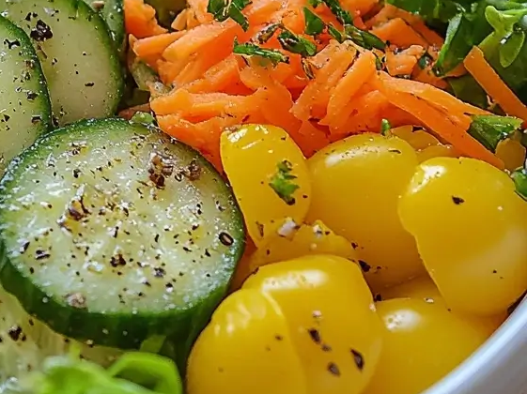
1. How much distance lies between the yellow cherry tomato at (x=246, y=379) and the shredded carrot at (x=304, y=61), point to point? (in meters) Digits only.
0.074
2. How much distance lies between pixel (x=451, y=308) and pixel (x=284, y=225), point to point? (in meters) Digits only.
0.031
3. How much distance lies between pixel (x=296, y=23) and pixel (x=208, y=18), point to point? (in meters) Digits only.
0.020
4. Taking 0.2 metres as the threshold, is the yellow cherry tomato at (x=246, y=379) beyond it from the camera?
Yes
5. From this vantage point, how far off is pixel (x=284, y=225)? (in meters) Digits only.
0.323
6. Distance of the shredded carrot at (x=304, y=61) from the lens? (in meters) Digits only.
0.351
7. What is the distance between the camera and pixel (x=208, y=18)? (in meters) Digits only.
0.370
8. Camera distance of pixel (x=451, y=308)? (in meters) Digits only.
0.320
